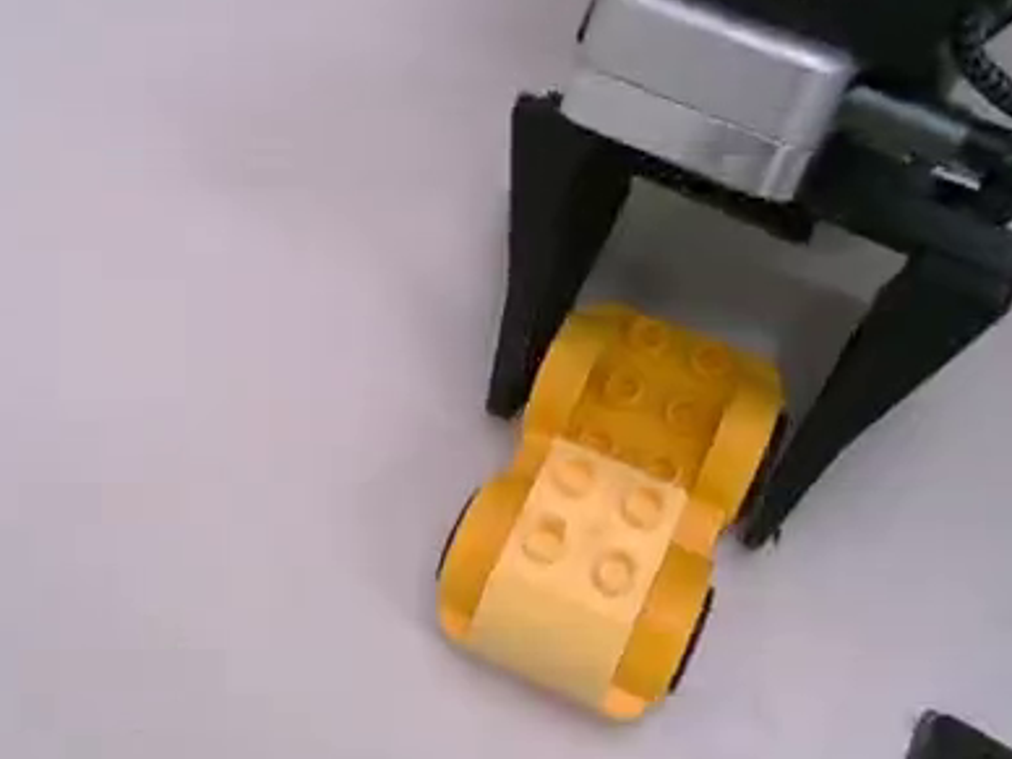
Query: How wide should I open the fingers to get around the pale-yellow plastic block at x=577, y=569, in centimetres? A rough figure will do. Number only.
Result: 5
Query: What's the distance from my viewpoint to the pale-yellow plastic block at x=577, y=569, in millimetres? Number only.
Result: 214
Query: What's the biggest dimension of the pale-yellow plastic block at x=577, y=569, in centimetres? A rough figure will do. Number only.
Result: 9
